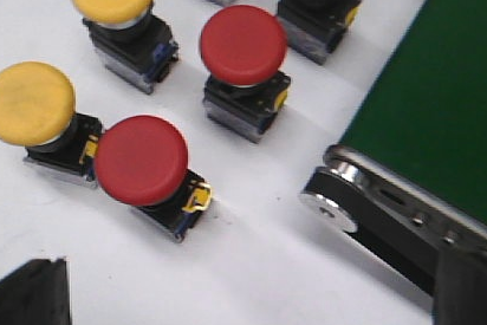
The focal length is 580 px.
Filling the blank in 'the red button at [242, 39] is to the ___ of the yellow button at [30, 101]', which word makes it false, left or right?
left
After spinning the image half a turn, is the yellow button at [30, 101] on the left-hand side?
no
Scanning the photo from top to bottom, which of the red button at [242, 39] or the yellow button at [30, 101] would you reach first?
the red button
